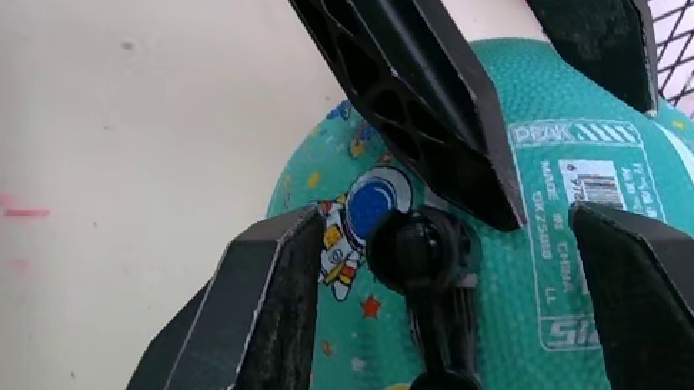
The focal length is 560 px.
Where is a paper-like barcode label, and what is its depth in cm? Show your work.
Location: (589, 180)
Edges: (564, 185), (619, 185)
Size in the image = 619 - 564 = 55 px
Real size ≈ 1.3 cm
Depth = focal length * real size / size in the image = 560 * 1.3 / 55 = 13.2 cm
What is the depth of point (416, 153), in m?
0.122
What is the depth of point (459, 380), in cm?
10.1
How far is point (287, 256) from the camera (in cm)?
8.5
